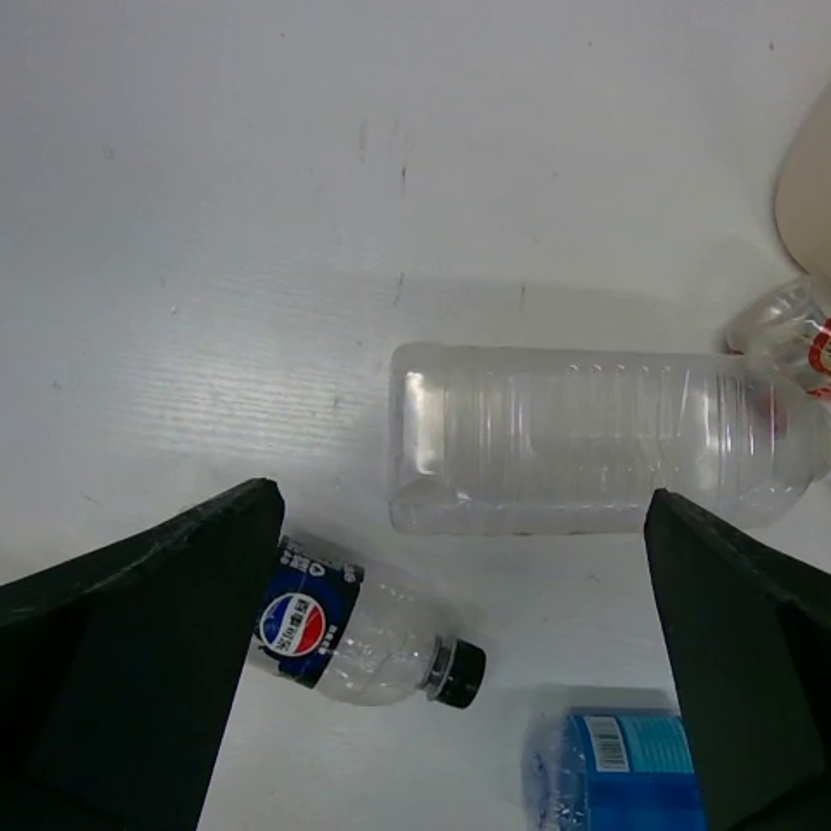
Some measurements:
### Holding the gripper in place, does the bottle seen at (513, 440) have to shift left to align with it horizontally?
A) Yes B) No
A

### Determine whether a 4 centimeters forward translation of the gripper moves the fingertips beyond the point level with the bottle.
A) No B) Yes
A

